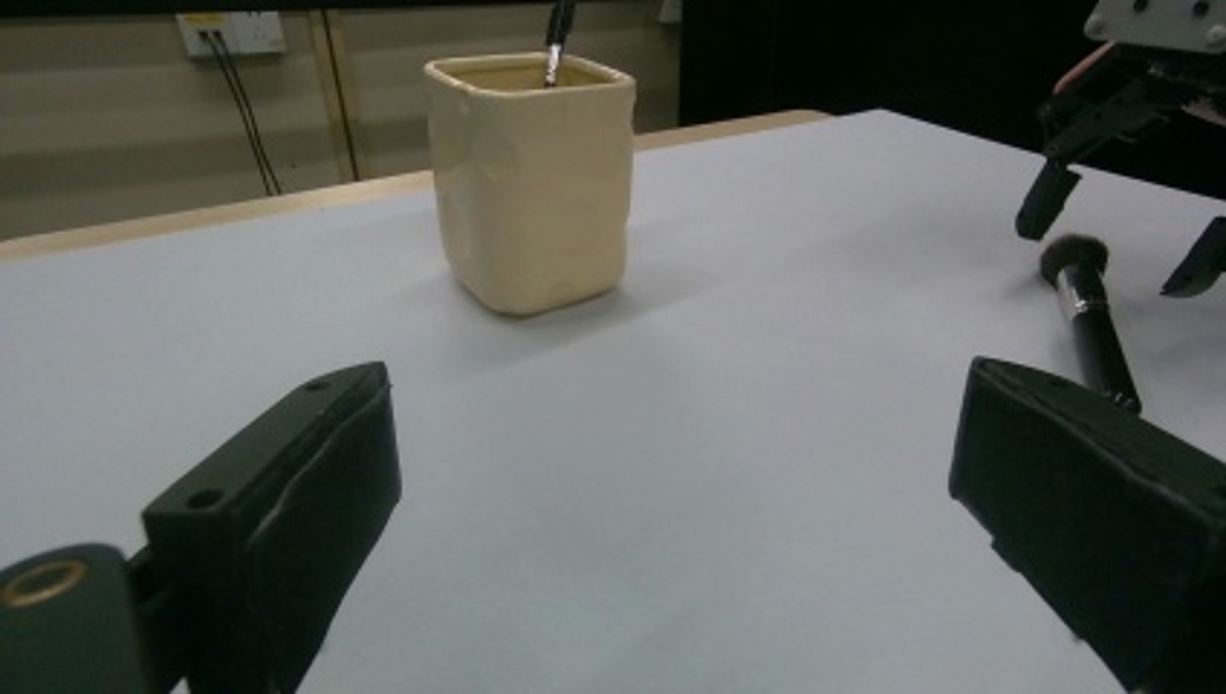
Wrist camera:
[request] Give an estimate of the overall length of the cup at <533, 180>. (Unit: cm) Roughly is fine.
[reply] 14cm.
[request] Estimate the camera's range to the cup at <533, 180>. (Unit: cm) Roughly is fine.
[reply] 27cm.
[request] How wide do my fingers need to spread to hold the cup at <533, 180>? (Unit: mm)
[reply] 95mm.
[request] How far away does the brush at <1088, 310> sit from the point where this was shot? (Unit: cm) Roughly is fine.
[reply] 32cm.
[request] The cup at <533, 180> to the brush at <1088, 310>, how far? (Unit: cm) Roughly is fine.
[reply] 28cm.
